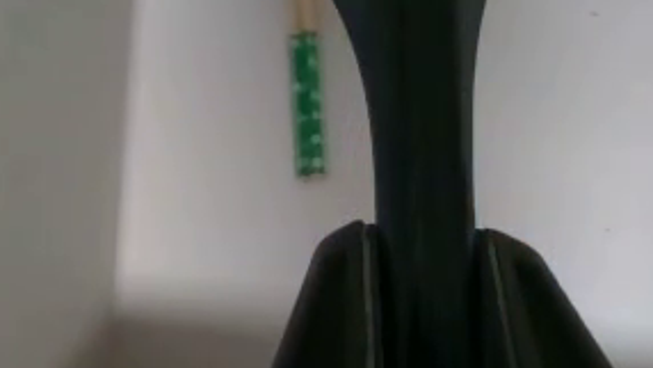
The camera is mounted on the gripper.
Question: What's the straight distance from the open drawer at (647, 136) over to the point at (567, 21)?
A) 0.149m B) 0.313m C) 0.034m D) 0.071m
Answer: D

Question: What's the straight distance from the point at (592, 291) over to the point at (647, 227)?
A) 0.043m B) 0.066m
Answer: A

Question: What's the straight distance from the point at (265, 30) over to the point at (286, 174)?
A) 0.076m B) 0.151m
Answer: A

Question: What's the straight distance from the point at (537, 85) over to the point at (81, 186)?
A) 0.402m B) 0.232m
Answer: B

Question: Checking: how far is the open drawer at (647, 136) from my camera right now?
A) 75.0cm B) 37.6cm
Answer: B

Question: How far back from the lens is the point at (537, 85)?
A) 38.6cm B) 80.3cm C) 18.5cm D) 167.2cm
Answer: A

